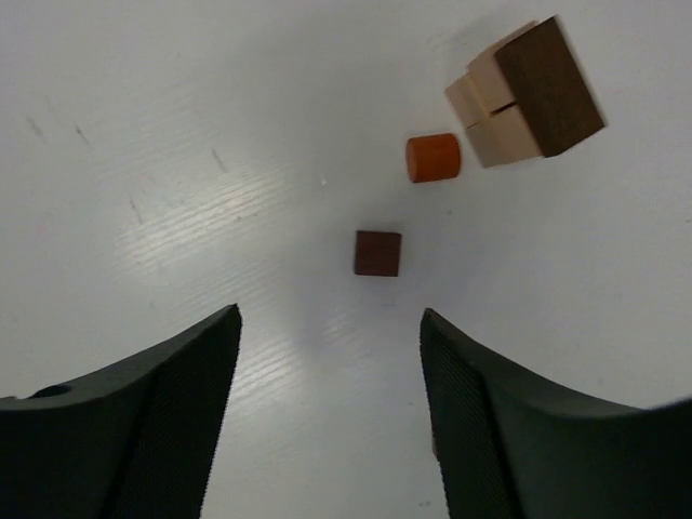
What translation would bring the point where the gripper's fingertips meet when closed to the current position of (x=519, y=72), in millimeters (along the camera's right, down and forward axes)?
(90, -109, 53)

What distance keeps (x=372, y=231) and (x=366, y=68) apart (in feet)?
0.35

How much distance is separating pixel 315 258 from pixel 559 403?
9.20 inches

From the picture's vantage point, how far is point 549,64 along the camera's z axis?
200mm

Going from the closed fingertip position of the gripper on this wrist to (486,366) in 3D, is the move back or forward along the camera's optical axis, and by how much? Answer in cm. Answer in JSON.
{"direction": "back", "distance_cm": 5.9}

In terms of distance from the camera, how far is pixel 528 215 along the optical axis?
0.30m

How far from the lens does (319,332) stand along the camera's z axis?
0.30 meters

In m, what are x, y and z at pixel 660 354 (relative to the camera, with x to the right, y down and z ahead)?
(0.243, 0.071, 0.322)

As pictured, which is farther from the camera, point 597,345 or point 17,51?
point 597,345

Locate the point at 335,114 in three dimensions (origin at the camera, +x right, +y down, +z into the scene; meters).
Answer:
(-0.006, -0.098, 0.281)

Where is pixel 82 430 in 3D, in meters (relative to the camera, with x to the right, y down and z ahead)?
(-0.038, 0.025, 0.061)

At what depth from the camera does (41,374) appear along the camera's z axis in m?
0.29

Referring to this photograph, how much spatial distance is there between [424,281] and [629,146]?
0.18 metres

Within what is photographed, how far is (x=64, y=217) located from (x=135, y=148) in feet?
0.22

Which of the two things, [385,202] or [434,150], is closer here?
[434,150]

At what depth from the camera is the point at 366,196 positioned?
0.29 meters

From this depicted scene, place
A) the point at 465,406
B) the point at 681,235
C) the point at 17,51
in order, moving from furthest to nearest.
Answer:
the point at 681,235
the point at 17,51
the point at 465,406

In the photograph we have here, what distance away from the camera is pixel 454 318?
1.004 feet

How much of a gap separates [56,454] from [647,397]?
1.291 ft

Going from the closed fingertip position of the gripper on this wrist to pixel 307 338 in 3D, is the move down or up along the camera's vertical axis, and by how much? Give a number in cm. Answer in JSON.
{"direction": "down", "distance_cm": 3.7}

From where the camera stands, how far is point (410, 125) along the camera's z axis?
0.28 meters

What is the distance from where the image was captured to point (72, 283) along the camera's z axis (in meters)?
0.28

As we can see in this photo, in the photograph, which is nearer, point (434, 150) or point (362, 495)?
point (434, 150)

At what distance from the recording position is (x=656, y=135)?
299mm

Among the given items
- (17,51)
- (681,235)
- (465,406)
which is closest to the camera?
(465,406)

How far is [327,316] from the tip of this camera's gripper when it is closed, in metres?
0.15

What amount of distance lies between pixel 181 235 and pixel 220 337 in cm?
18.0
